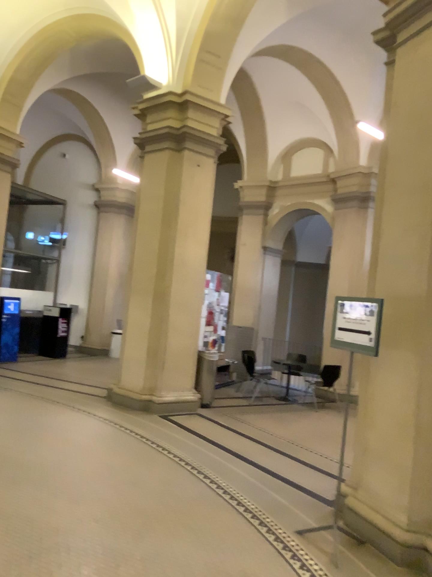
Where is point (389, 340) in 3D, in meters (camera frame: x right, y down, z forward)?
(1.35, 0.42, 3.75)

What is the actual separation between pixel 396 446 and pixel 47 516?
2.57 meters

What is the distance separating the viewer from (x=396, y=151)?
12.5 ft

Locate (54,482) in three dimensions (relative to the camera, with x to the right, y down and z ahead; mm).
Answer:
(-1369, 1640, 4012)

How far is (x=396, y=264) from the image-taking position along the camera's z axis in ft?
12.3

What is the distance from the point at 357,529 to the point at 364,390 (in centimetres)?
108

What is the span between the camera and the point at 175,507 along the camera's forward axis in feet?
12.5

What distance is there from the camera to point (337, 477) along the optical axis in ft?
15.4

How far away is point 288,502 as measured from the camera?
13.4 ft

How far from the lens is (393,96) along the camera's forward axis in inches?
151

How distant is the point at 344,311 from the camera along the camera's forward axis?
3506 millimetres

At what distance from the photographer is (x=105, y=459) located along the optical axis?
466 centimetres

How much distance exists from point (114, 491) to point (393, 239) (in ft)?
10.1

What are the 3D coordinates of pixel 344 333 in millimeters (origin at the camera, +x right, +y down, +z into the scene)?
(927, 340, 3477)

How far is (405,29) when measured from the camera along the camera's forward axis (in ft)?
12.6
